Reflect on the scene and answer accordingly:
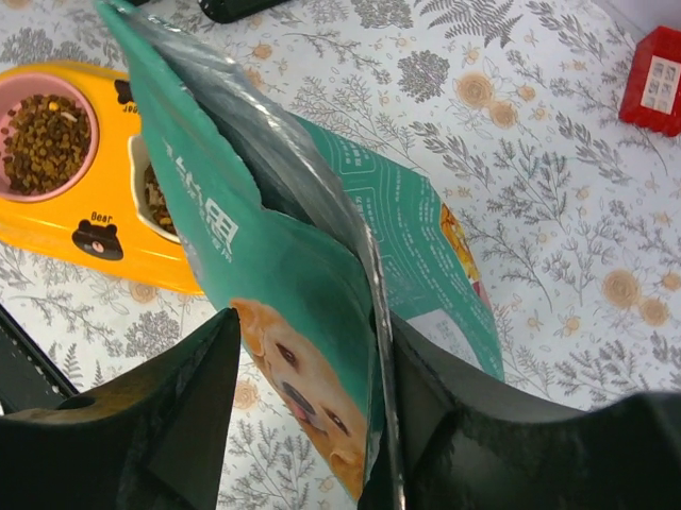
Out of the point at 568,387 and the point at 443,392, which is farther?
the point at 568,387

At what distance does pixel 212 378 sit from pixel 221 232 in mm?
84

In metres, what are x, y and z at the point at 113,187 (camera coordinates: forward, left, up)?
(0.426, 0.218, 0.065)

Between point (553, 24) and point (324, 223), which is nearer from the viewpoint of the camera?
point (324, 223)

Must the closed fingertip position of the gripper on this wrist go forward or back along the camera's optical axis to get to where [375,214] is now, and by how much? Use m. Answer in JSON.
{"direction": "forward", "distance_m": 0.093}

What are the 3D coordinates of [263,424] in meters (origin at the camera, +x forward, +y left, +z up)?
(0.449, 0.077, -0.168)

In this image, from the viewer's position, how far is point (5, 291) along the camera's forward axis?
1.462 ft

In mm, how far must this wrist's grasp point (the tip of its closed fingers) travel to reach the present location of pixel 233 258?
49

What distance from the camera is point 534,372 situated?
48.1cm

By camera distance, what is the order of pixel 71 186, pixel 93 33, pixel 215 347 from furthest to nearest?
pixel 93 33, pixel 71 186, pixel 215 347

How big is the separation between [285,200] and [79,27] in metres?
0.510

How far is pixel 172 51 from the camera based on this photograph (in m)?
0.137

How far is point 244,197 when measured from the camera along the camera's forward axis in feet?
0.485

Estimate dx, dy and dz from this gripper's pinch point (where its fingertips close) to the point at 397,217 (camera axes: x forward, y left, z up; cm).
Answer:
(11.1, -4.3, 4.1)

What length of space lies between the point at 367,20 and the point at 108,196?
34.2 cm

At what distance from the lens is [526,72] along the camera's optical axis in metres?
0.530

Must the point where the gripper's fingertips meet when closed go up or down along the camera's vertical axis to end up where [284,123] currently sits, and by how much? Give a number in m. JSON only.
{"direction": "up", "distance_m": 0.058}

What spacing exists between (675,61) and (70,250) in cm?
65.6

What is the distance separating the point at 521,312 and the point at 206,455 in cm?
44.7

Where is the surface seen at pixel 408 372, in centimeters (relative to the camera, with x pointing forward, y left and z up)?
(9.8, -1.4, -2.5)

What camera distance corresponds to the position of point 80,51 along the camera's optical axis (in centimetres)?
49.0

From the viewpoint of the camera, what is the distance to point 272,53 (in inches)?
19.99

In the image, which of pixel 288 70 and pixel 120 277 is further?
pixel 288 70

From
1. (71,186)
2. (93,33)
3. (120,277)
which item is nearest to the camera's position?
(71,186)

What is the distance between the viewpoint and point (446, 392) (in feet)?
0.264

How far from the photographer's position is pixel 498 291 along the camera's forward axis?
1.606 feet

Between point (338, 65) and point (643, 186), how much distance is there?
0.357 meters
